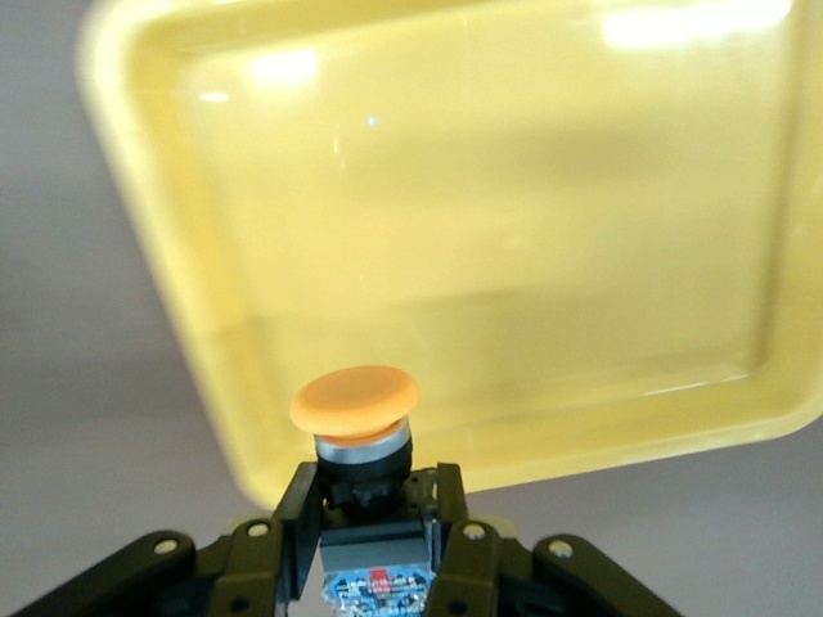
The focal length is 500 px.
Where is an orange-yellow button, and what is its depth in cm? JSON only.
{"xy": [352, 404], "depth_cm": 14.7}
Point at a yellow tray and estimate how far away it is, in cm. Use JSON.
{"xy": [547, 206], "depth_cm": 25.2}
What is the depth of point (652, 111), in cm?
23.8
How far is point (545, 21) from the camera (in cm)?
22.1
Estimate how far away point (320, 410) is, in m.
0.146
